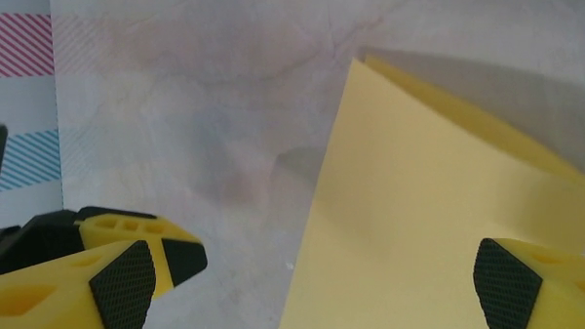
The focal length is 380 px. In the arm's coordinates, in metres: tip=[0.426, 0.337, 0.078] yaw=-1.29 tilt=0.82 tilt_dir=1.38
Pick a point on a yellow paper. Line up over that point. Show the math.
Yellow paper: at (425, 176)
Going straight down, the gripper lands at: (436, 194)
Gap right in the picture: about -0.005 m
Gap up in the picture: about 0.006 m
Picture right, in the arm's axes = (cos(yaw), sin(yaw)) = (cos(-1.29), sin(-1.29)) = (0.277, -0.961)
Picture up, in the arm's axes = (-sin(yaw), cos(yaw)) = (0.961, 0.277)
Move = gap right * picture right + gap up * picture up = -0.005 * (0.277, -0.961) + 0.006 * (0.961, 0.277) = (0.004, 0.006) m
Goal = tip + move = (0.426, 0.337) + (0.004, 0.006) = (0.430, 0.343) m
Distance to move = sqrt(0.004^2 + 0.006^2) = 0.007 m
Lined up to begin with (within 0.02 m)? 0.007 < 0.02, so yes
